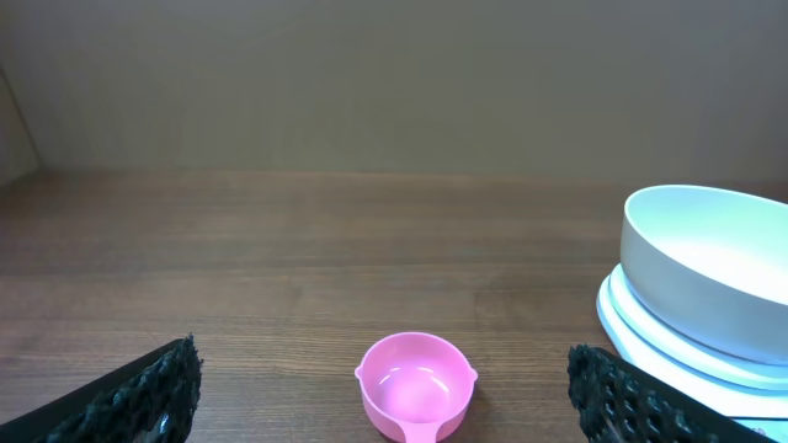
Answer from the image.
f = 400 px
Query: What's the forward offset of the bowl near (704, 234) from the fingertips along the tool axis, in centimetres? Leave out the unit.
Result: 24.6
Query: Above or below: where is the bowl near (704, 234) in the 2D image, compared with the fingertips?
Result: above
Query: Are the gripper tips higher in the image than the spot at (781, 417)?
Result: yes
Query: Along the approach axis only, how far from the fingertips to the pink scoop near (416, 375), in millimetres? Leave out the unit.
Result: 140
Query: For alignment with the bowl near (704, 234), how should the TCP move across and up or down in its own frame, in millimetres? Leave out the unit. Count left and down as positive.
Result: [-280, 94]
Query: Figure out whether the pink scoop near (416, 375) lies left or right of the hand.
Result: right
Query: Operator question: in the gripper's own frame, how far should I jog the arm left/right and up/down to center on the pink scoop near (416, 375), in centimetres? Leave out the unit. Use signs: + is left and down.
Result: [-1.7, 15.5]
